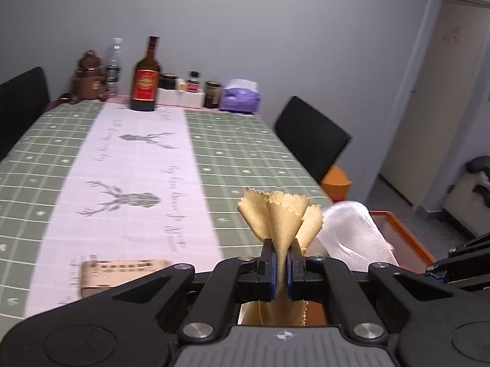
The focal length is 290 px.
**Quick check: the purple tissue pack at column 240, row 98 wider than 330mm? Return a boolean.**
false

**The yellow cloth at column 283, row 216 and the white deer-print runner at column 127, row 189: which is further from the camera? Tell me briefly.**
Farther: the white deer-print runner

**What's the range from the camera to the purple tissue pack at column 240, row 98? Use millimetres. Tell me briefly.**
Roughly 1086mm.

**What is the true 3D distance from the purple tissue pack at column 240, row 98 to the white deer-print runner at column 127, row 189? Use millimetres. Tell me briefly.**
Around 680mm.

